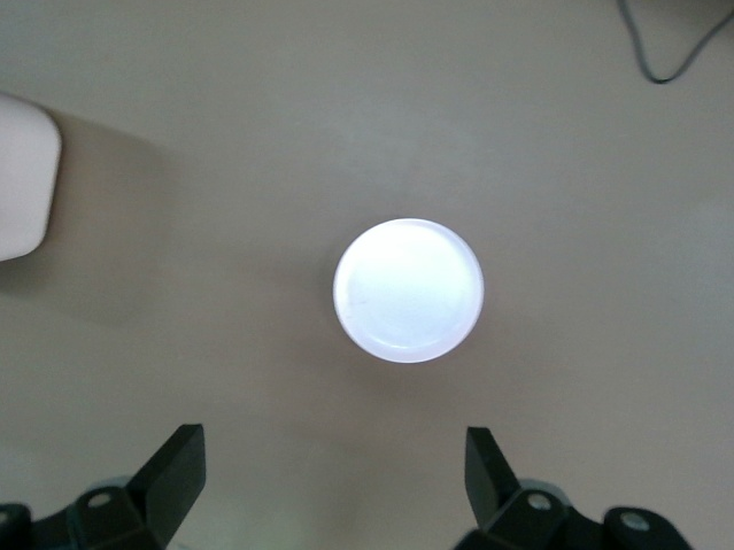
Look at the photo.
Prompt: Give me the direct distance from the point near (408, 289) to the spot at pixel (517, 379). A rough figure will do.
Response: 19 cm

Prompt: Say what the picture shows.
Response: The picture shows an open black gripper facing a round white object on a plain greyish surface, with a pale rounded object and a dark cord at the edges.

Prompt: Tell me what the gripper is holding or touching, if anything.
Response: Nothing; it's empty.

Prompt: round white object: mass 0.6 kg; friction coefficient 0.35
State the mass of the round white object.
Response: 0.6 kg

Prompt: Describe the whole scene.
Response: A round white object sits near the middle of a plain greyish-beige surface, with the two dark fingers of a gripper reaching in from the bottom corners. Part of a pale object with rounded corners shows at the left edge, casting a soft shadow. A dark cord curves into view at the top right.

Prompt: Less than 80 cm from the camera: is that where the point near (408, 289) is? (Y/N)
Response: Y

